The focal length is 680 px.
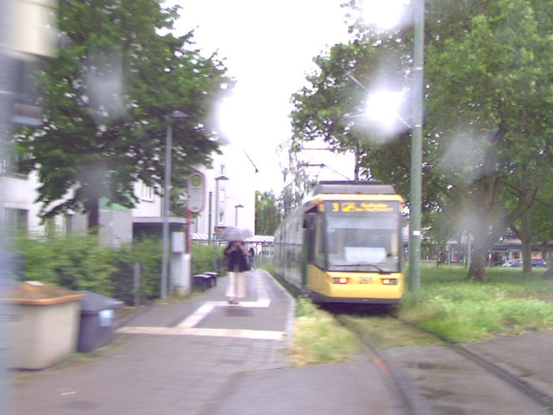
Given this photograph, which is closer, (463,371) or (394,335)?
(463,371)

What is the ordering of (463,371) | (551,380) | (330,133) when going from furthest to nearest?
(330,133), (463,371), (551,380)

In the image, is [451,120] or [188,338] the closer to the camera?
[188,338]

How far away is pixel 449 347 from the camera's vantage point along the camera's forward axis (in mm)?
11278

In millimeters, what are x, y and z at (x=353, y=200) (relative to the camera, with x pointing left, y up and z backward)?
(-1859, 150, -17592)

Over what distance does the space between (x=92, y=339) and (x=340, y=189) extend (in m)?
10.4

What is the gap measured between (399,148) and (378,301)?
44.9 feet

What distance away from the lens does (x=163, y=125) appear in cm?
1655

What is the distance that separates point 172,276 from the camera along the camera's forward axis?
17.0 m

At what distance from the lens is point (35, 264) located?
865 cm

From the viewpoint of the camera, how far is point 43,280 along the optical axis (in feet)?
30.0

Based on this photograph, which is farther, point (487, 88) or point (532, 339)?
point (487, 88)

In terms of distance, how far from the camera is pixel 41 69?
3.37 m

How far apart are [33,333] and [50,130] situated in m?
11.1

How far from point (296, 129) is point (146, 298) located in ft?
45.8

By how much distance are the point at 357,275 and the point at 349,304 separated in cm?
337

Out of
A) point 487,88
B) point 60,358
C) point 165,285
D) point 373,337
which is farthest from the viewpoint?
point 487,88

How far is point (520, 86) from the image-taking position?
2357 centimetres

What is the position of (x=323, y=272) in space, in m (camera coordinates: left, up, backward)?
(-1.11, -1.57, -17.23)

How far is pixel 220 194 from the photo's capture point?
253 feet

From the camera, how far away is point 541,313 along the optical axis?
14.9 metres

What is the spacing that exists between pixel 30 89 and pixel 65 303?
4810mm

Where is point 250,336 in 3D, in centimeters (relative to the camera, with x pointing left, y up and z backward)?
(43, -200, -1091)
